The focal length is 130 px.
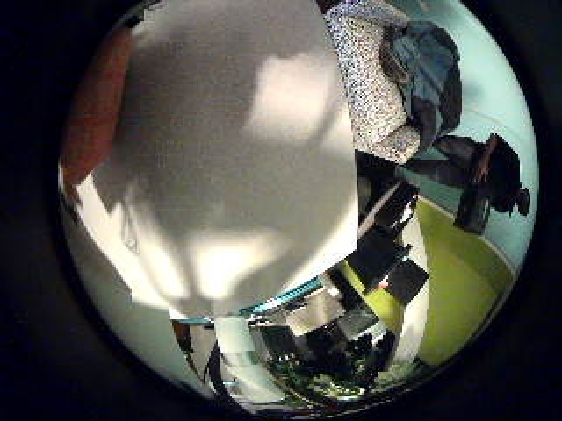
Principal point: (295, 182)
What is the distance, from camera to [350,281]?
1451mm

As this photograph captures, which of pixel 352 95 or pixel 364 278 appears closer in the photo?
pixel 352 95

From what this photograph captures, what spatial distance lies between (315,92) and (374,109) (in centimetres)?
59.3

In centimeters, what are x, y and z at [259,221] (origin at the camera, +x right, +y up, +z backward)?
(-3.2, -3.6, -10.4)

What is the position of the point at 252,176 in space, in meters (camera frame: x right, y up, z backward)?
(-0.032, 0.002, -0.088)

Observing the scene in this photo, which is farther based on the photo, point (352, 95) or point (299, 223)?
point (352, 95)

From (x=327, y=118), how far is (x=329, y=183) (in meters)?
0.057

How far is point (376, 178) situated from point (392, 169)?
336 millimetres

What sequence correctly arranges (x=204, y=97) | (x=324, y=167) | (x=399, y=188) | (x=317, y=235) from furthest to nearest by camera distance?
1. (x=399, y=188)
2. (x=317, y=235)
3. (x=324, y=167)
4. (x=204, y=97)

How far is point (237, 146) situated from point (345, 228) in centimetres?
15.9

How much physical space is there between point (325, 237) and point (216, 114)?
0.163 metres

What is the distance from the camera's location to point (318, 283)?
0.311m

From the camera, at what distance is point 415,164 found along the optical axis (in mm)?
1209

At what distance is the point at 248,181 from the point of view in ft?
0.289

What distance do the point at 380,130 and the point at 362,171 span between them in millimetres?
783

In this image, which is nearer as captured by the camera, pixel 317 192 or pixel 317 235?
pixel 317 192

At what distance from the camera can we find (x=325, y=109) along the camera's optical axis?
9.1 cm

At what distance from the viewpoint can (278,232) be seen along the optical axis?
11.7cm

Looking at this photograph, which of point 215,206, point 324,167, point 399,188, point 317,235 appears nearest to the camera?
point 215,206

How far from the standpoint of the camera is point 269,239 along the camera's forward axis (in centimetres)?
11.6

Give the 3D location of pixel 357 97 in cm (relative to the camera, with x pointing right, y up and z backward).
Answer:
(27.7, 38.2, -51.6)

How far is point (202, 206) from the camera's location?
3.15 inches

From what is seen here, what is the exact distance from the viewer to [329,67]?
0.257 ft
